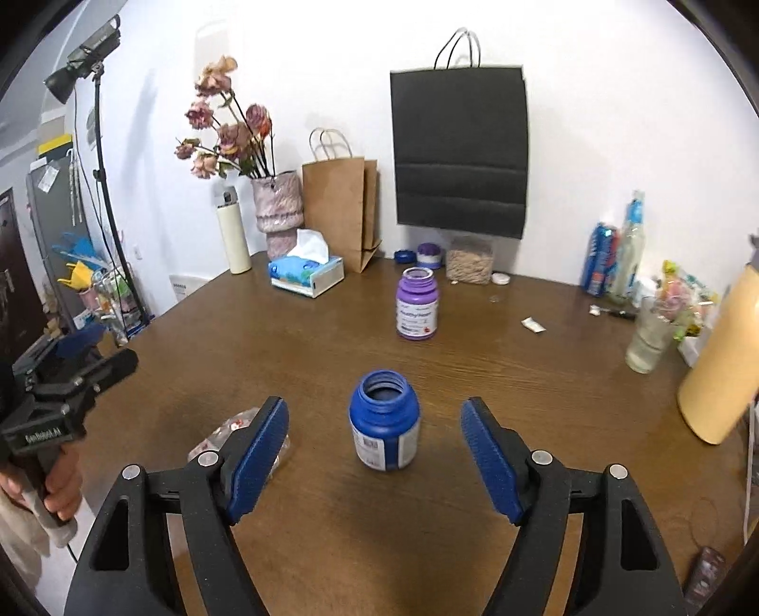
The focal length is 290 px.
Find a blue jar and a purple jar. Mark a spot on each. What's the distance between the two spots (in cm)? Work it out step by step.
Blue jar: at (383, 413), depth ≈ 22.4 cm
Purple jar: at (417, 296), depth ≈ 40.6 cm
Difference in the image plane ≈ 12.2 cm
Depth difference = 40.6 - 22.4 = 18.2 cm
Distance = √(difference in the image plane² + depth difference²) = √(12.2² + 18.2²) = 21.9 cm
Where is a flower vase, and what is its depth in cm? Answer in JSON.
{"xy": [278, 200], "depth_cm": 64.6}
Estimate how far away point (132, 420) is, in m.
0.31
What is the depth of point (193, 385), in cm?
37.3
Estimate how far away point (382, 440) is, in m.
0.23
